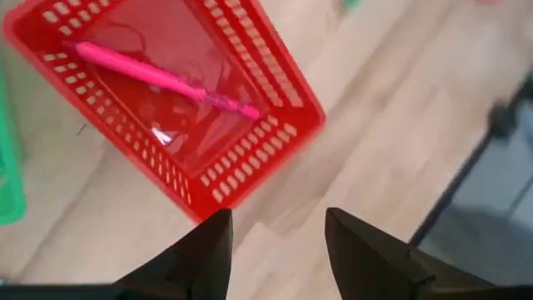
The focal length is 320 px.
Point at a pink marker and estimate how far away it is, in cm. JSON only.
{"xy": [96, 54], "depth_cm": 18.7}
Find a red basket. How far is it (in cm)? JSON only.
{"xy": [202, 34], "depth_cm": 22.1}
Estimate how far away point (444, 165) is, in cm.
36.2
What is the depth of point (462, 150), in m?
0.367
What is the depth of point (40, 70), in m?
0.145
